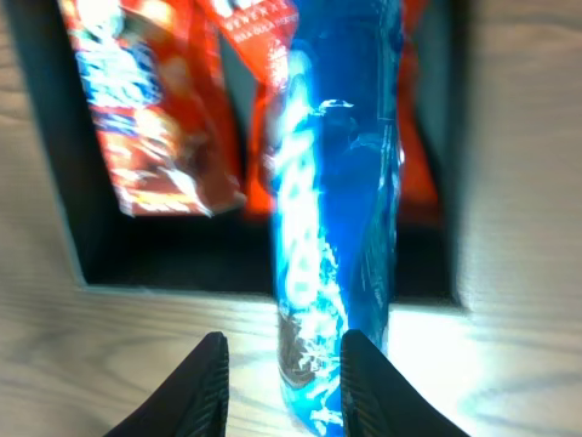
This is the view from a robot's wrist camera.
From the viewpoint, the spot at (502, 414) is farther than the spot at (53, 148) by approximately 7.7 centimetres.
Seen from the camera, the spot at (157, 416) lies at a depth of 6.0 centimetres.
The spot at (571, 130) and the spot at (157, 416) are 23.0 centimetres apart.
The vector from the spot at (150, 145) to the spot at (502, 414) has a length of 28.3 centimetres.
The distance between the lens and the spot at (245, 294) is 19.2 centimetres.
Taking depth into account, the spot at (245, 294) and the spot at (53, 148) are 12.0 centimetres apart.
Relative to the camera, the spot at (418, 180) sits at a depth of 22.7 centimetres.
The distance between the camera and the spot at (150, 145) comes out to 19.6 centimetres.
